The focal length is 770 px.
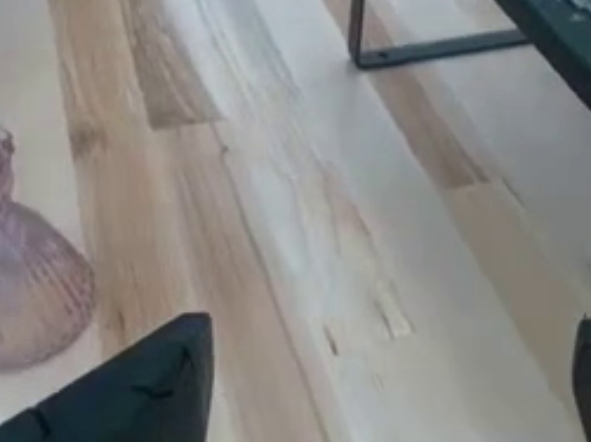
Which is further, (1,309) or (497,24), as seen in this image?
(497,24)

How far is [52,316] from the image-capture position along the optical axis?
1.055 ft

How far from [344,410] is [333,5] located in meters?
0.301

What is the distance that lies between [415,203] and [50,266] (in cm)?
17.9

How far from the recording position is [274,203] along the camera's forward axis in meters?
0.388

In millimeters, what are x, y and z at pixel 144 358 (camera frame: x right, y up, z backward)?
(-17, -16, -89)

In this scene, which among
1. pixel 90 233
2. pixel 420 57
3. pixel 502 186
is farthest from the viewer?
pixel 420 57

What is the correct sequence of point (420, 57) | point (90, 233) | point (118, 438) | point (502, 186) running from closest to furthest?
point (118, 438) < point (90, 233) < point (502, 186) < point (420, 57)

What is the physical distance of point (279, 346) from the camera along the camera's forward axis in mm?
330

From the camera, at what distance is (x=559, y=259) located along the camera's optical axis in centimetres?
36.7

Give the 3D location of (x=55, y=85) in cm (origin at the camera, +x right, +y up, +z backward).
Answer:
(-13.8, 7.8, -44.8)

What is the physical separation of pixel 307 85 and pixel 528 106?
0.430ft

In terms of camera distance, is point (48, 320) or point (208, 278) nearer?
point (48, 320)

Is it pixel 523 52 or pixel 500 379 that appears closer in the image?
pixel 500 379

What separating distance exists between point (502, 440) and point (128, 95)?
0.913ft

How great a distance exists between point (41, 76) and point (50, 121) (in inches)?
1.71

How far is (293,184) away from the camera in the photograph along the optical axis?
398mm

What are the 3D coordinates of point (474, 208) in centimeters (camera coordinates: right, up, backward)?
(9.2, 0.7, -38.9)

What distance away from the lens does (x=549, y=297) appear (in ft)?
1.155

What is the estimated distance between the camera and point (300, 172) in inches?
15.90

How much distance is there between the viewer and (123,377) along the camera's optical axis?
8.4 centimetres

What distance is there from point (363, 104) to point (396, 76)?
0.036 metres

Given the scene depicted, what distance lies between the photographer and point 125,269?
0.357 metres
